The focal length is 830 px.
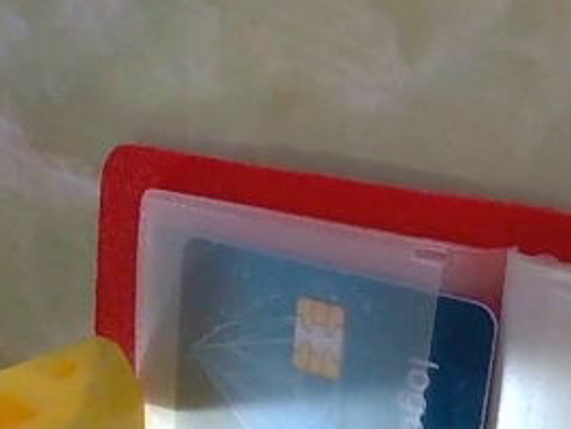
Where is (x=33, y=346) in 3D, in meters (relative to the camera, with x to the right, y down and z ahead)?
(-0.049, 0.026, 0.170)

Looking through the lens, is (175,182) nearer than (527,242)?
No

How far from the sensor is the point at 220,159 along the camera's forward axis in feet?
0.452

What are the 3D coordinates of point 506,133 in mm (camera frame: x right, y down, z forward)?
(29, -11, 109)

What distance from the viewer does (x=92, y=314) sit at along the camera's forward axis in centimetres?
15.9

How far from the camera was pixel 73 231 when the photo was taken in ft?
0.525

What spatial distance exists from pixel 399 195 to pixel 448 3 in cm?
2.7

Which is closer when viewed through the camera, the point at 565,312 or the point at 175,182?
the point at 565,312

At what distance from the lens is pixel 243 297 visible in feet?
0.444

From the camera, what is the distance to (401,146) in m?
0.118

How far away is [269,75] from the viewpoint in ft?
0.429

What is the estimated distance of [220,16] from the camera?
5.33 inches

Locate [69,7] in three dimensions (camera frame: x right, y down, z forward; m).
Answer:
(-0.037, -0.036, 0.155)

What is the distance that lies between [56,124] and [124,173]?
0.062 ft

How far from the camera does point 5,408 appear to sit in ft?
0.385

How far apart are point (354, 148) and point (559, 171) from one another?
0.102ft

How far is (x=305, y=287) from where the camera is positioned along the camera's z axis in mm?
127

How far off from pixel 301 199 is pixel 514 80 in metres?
0.037

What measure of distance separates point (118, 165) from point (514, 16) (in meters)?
0.075

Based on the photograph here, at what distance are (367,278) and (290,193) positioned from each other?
19 millimetres
